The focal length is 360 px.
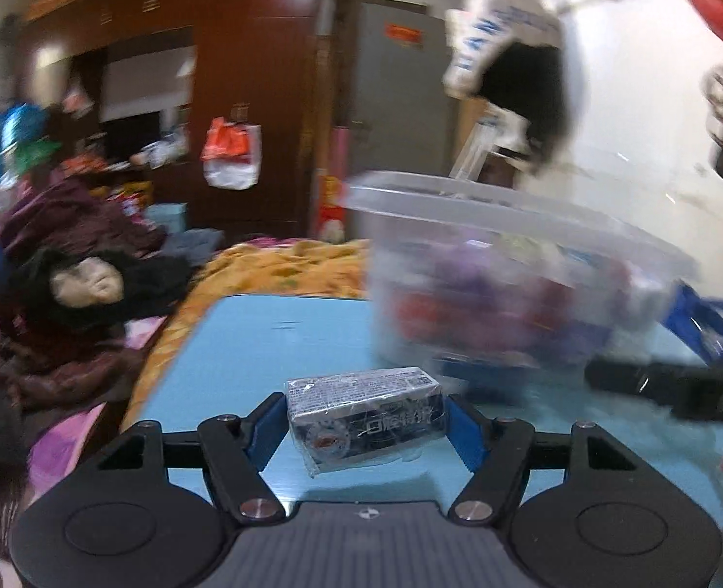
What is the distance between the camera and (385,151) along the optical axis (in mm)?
2506

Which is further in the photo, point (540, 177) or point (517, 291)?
point (540, 177)

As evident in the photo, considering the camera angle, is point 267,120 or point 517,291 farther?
point 267,120

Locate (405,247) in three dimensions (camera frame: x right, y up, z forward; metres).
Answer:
(0.028, 0.030, 0.230)

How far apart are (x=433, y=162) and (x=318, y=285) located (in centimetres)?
196.8

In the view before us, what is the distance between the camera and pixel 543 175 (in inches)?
51.07

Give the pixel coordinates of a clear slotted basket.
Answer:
(512,275)

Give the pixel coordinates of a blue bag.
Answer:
(711,324)

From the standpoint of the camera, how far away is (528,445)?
8.0 centimetres

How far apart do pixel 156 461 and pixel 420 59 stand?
2.82m

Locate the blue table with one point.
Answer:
[278,343]

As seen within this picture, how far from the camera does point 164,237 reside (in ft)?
4.21

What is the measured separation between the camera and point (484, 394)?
22.8 centimetres

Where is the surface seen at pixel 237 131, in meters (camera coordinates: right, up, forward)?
(-0.775, 1.025, 2.022)

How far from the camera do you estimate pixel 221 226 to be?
229.8 cm

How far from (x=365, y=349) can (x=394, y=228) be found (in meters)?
0.11

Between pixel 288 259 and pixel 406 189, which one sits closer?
pixel 406 189

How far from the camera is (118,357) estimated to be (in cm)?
66.9

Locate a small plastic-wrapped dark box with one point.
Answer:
(366, 419)

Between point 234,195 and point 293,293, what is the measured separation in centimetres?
158.4

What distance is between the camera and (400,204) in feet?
0.69
